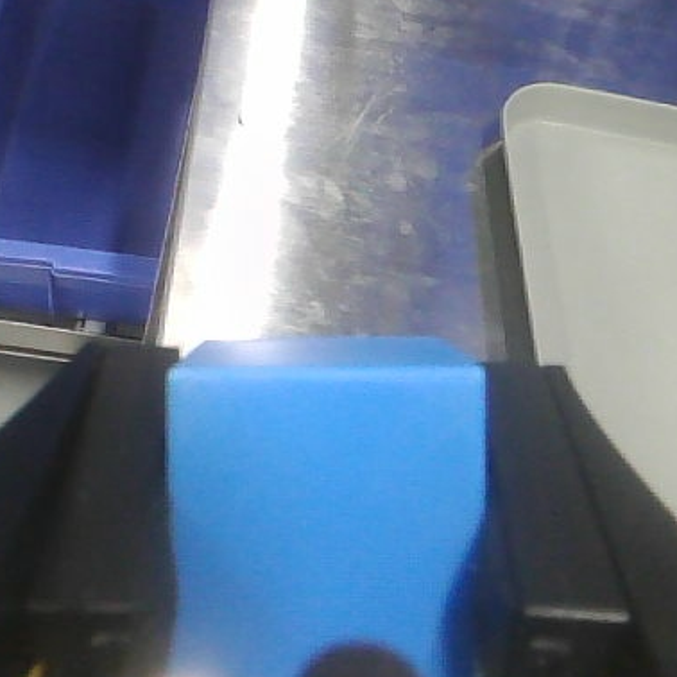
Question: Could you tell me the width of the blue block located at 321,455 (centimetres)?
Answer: 3 centimetres

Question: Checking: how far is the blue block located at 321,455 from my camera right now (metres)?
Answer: 0.09 metres

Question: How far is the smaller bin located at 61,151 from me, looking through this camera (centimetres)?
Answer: 105 centimetres

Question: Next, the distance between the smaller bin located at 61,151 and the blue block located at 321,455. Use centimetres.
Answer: 101 centimetres

